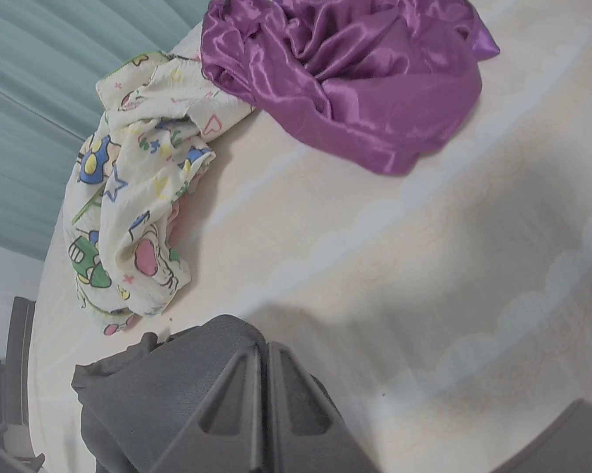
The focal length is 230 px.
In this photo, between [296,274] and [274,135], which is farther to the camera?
[274,135]

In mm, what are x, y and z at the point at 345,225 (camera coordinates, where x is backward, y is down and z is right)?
(-122, -5, 27)

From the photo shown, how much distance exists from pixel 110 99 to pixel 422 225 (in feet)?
0.963

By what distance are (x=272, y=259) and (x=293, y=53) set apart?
133 millimetres

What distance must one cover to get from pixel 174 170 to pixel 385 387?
0.618 feet

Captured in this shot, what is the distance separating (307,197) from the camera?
13.9 centimetres

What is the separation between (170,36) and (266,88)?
1.379m

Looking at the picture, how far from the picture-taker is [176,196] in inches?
6.10

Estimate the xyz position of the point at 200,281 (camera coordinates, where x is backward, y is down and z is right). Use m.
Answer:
(-0.158, 0.034, -0.070)

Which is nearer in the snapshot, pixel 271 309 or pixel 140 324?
pixel 271 309

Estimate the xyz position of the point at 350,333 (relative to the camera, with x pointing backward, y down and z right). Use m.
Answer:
(-0.104, 0.046, 0.027)

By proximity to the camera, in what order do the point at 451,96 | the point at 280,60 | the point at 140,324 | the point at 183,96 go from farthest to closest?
the point at 140,324 → the point at 183,96 → the point at 280,60 → the point at 451,96

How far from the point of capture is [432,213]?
0.104 meters

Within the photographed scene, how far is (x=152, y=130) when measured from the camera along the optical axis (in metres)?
0.140

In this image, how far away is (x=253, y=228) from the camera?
151 mm

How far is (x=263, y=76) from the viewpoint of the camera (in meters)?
0.141

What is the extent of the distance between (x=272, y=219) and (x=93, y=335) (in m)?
0.304

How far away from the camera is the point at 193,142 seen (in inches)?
6.64

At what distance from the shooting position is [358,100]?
0.109 m

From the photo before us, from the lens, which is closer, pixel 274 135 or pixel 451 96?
pixel 451 96

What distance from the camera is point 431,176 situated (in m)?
0.108

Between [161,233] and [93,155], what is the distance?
0.082 meters

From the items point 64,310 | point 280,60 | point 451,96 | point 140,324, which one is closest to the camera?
point 451,96
